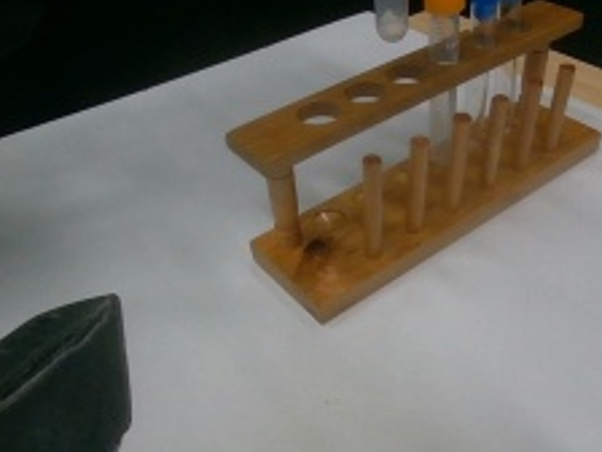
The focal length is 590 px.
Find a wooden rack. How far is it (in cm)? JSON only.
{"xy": [334, 251], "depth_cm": 32.1}
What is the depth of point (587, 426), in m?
0.25
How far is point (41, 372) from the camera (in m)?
0.07
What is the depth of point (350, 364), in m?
0.28
